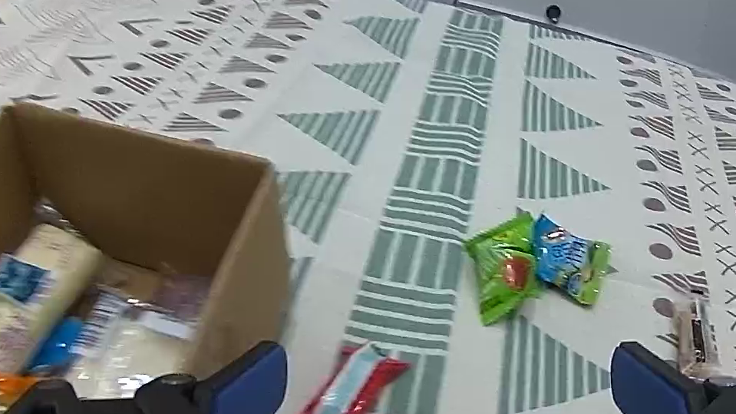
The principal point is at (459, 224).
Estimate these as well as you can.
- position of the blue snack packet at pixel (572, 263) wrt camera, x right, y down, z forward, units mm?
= (70, 31, 322)
